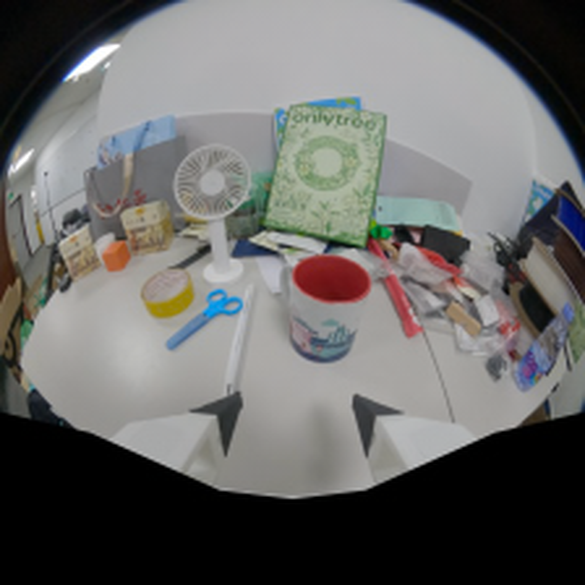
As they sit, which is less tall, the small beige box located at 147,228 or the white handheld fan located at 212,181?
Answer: small beige box
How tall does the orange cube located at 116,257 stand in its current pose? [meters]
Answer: 0.049
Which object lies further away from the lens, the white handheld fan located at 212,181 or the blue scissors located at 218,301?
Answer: blue scissors
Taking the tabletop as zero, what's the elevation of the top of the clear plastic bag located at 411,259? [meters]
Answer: 0.067
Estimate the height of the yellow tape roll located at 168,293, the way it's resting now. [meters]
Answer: 0.031
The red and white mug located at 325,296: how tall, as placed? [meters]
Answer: 0.093
